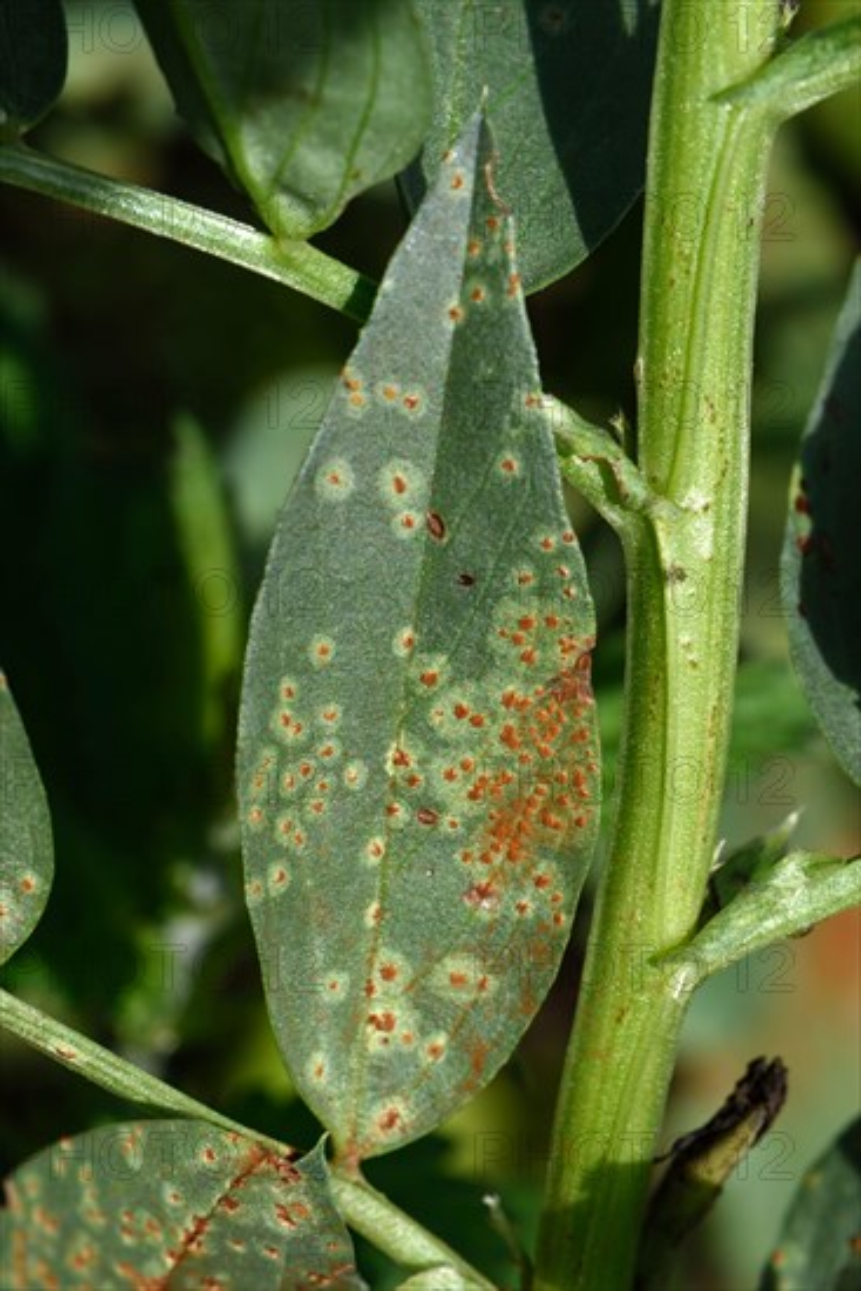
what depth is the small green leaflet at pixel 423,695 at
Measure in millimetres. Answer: 177
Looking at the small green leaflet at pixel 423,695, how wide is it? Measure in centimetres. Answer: 2.1
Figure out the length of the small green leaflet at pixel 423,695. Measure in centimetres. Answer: 6.2
